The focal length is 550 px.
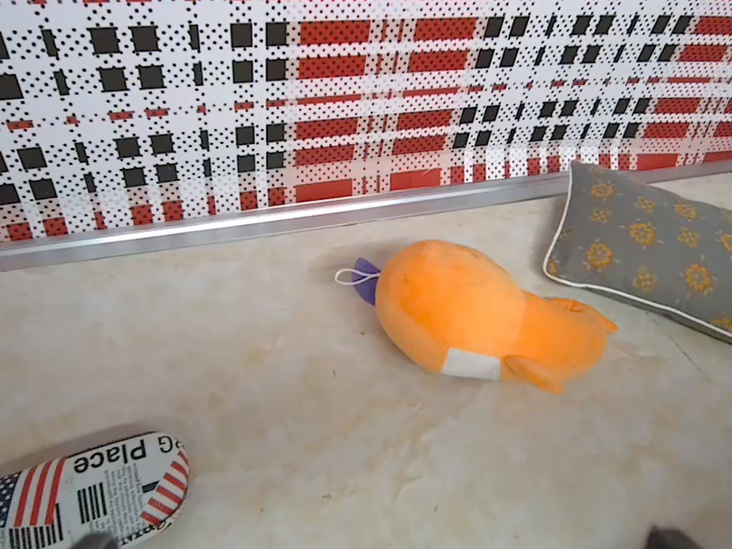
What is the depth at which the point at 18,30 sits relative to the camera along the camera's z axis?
419 mm

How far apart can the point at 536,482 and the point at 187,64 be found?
43.2cm

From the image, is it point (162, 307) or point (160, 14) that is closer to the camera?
point (160, 14)

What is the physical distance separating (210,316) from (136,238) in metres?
0.131

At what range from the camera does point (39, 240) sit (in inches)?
21.69

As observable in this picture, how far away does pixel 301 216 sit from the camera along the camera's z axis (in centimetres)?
60.5

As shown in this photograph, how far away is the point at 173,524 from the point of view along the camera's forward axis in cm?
37.3

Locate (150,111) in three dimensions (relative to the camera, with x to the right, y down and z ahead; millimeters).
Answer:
(-196, -140, 503)

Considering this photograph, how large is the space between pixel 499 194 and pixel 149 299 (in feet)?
1.363

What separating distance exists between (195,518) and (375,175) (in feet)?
1.305

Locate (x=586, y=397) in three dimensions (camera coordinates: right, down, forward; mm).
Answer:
(190, 98, 475)

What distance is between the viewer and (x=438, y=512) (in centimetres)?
39.7

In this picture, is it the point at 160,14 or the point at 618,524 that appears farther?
the point at 160,14

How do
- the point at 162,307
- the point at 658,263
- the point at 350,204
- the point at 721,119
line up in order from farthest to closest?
1. the point at 721,119
2. the point at 350,204
3. the point at 658,263
4. the point at 162,307

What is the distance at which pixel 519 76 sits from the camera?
24.18 inches

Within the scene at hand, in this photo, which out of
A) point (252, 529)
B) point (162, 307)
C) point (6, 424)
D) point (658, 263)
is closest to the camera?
point (252, 529)

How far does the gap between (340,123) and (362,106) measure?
0.095 feet

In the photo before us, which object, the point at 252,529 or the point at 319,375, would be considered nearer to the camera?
the point at 252,529

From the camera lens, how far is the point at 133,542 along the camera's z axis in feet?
1.150

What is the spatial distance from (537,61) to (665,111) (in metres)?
0.229

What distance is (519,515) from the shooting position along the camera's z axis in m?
0.403

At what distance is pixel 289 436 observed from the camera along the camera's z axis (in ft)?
1.382

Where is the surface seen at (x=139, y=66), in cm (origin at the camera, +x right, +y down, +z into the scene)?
(-19.3, -16.7, 46.9)
